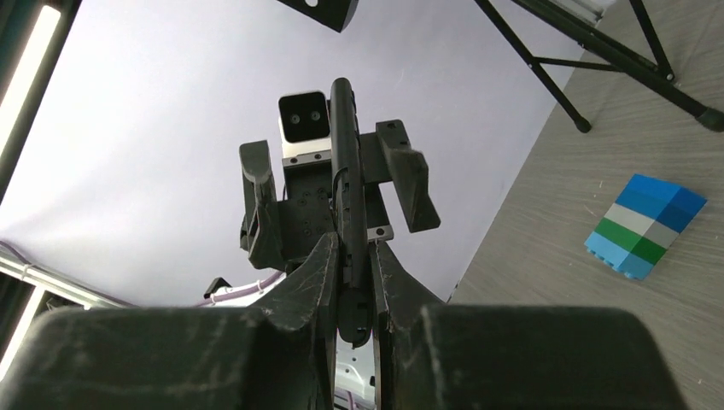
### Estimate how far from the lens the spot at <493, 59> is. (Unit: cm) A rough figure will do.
79 centimeters from the camera.

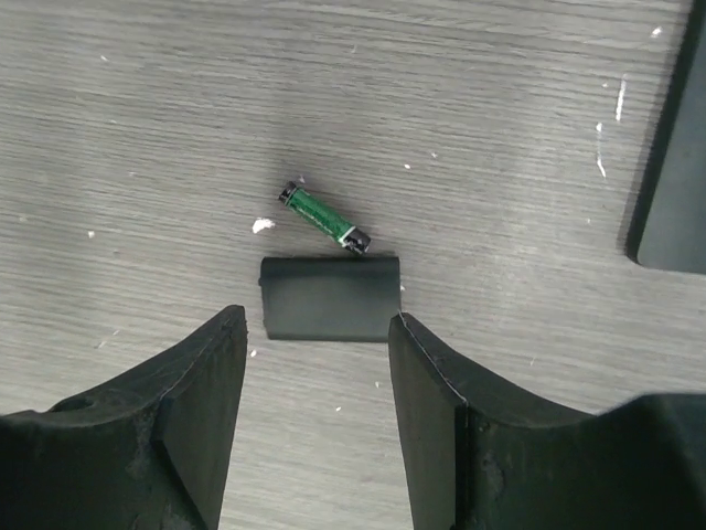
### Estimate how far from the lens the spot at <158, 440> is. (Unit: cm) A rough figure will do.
7 centimeters from the camera.

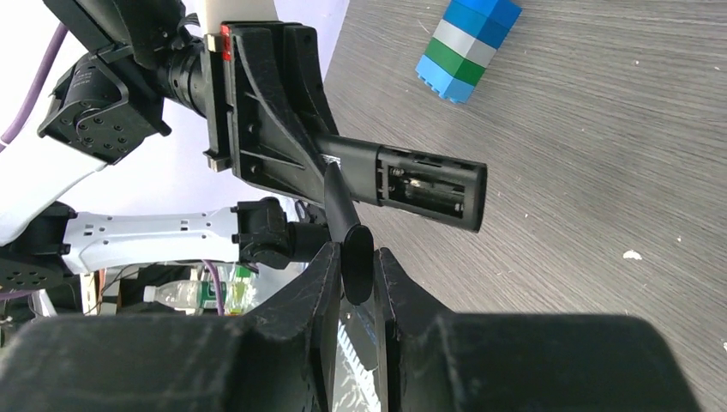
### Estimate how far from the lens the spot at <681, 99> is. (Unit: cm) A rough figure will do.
23 centimeters from the camera.

